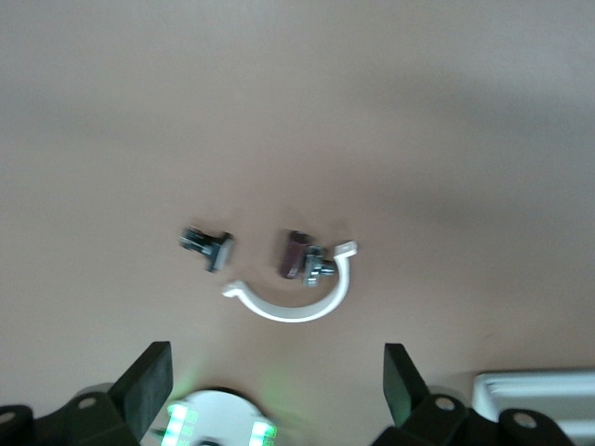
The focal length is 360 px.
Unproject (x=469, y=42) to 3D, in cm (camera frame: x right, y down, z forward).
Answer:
(17.2, -18.7, 36.2)

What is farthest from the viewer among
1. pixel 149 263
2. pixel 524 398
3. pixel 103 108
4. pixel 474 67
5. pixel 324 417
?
pixel 324 417

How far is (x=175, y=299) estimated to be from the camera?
0.553m

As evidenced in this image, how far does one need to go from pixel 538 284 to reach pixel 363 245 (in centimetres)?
25.2

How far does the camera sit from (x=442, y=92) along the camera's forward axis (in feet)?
1.266

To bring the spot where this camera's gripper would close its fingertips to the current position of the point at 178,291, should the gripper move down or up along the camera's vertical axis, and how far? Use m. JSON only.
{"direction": "down", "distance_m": 0.035}

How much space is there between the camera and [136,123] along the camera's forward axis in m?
0.426

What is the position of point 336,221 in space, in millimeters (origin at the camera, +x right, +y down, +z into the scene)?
(46, -7, 470)

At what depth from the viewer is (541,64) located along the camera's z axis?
36.7 centimetres

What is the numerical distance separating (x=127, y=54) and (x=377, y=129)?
0.944ft

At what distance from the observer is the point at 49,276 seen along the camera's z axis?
54.8 centimetres

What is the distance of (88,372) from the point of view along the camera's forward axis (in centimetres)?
64.9

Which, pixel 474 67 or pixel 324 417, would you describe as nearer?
pixel 474 67

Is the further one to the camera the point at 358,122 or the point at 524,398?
the point at 524,398

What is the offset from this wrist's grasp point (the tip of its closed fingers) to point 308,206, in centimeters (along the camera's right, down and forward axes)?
(2.0, -8.8, 29.8)

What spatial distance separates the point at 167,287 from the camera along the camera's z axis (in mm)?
543

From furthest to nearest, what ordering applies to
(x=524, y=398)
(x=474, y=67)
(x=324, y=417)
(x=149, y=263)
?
(x=324, y=417) > (x=524, y=398) > (x=149, y=263) > (x=474, y=67)

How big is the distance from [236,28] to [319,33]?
0.086 metres

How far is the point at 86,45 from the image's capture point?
388mm

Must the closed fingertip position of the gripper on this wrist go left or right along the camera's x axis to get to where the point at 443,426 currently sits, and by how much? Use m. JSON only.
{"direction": "right", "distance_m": 0.048}

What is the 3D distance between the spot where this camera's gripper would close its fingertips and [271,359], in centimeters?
46.5

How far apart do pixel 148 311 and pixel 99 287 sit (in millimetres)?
81

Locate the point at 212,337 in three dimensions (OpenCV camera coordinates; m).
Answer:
(-0.143, 0.181, 0.586)

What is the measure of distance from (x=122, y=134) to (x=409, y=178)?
0.352 m

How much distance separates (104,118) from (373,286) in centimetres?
41.0

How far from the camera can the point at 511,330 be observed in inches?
21.11

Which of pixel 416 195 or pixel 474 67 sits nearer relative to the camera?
pixel 474 67
